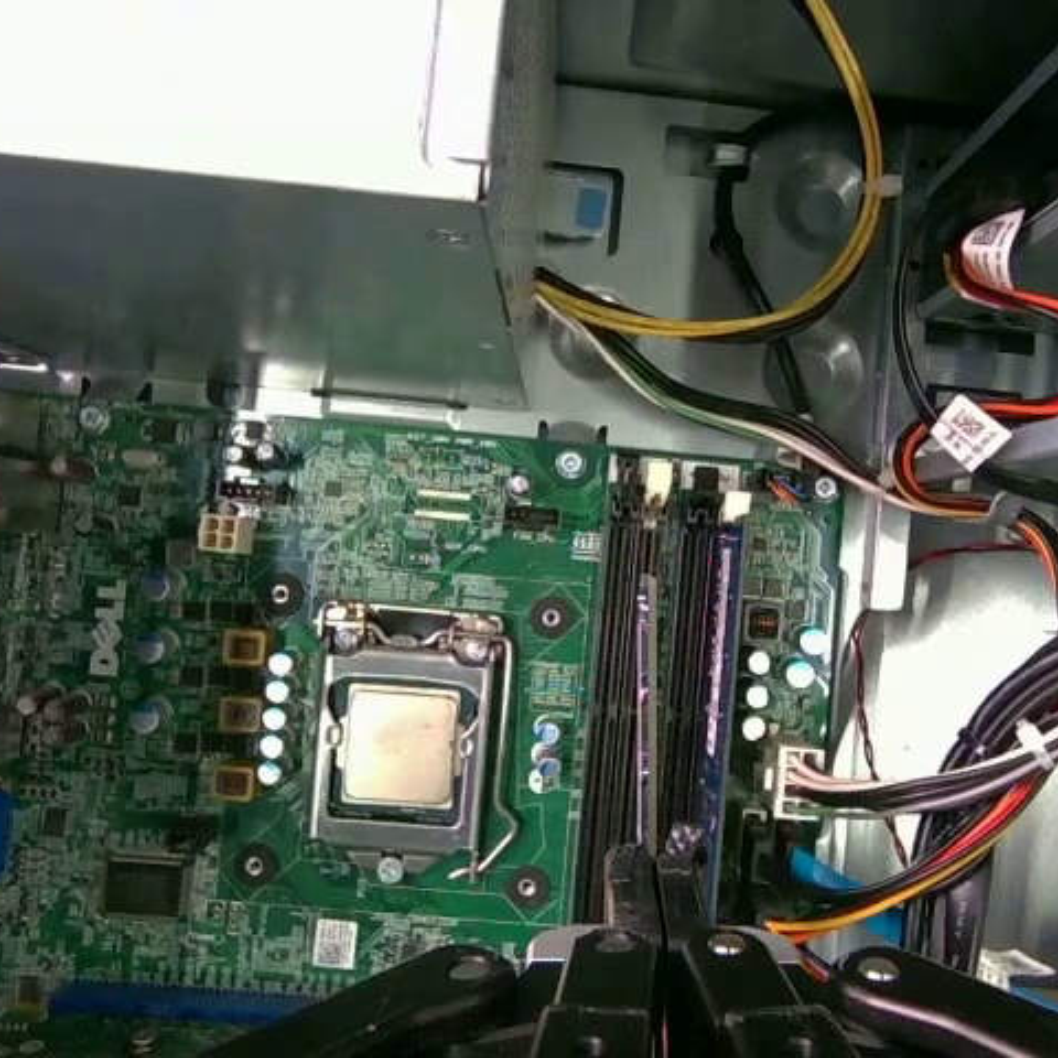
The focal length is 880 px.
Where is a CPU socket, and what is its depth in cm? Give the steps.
Location: (413, 677)
Endpoints: (398, 855), (418, 609)
Size in pixels = sqrt((418 - 398)**2 + (855 - 609)**2) = 247 px
Physical size ~ 6.7 cm
Distance = focal length * physical size / size in pixels = 880 * 6.7 / 247 = 23.9 cm
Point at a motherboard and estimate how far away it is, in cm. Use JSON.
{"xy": [320, 699], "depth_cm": 23.6}
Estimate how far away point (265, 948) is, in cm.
23.8
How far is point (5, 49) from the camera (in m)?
0.102
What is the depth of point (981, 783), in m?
0.195
